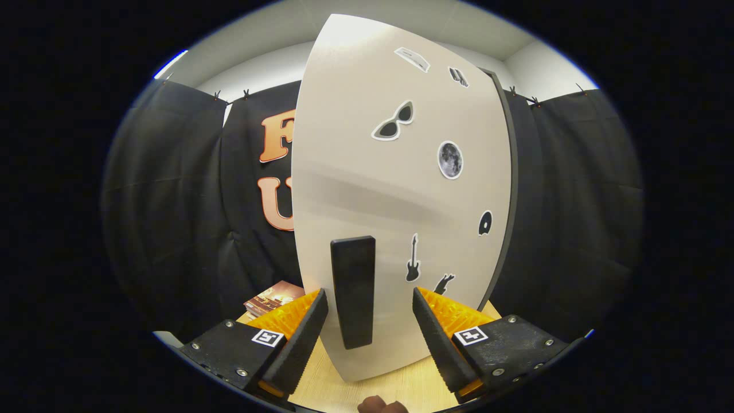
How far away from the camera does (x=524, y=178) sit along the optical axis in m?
0.728

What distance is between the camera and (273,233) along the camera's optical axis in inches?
33.37

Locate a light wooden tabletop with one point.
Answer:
[396,388]

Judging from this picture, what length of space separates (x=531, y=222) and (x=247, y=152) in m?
1.605

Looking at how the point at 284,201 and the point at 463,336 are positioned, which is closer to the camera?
the point at 463,336

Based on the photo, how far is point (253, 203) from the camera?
0.836 m

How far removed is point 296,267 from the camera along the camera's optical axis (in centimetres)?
86.7

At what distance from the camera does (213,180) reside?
75.2 cm

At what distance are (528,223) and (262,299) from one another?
4.314ft

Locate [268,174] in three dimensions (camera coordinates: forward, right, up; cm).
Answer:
(81.4, -51.9, 22.7)

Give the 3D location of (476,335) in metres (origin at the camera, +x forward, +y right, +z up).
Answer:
(0.062, 0.051, -0.068)

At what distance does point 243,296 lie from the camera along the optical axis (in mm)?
815

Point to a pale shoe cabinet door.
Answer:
[396,189]

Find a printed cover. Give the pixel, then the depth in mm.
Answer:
[273, 298], 587 mm

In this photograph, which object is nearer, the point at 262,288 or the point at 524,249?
the point at 524,249

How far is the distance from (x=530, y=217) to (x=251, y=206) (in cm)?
148.9

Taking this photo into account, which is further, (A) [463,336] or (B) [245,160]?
(B) [245,160]

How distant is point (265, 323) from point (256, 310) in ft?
2.077

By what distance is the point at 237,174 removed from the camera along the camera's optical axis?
0.818m

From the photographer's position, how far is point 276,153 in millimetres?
801
